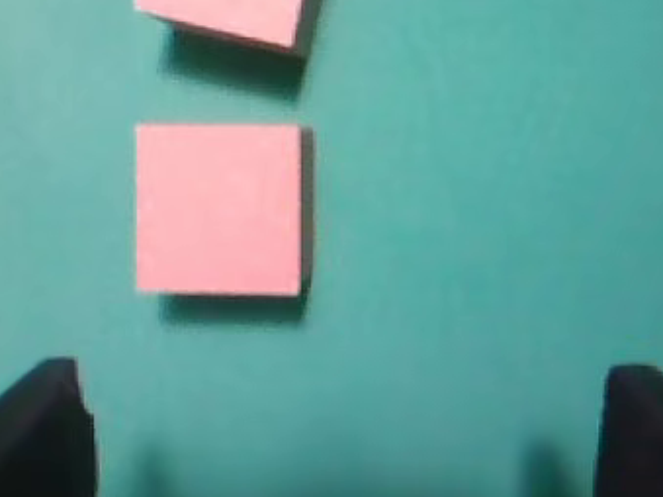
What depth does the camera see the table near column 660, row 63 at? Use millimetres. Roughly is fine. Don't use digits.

One hundred ninety millimetres.

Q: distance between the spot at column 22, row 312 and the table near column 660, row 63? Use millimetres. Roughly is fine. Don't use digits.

One hundred forty millimetres.

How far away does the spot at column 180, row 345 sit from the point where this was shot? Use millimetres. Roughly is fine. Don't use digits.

Two hundred two millimetres.

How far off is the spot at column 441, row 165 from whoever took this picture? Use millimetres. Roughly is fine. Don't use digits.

One hundred ninety-five millimetres.

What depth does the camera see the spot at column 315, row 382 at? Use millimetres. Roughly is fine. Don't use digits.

Two hundred millimetres.

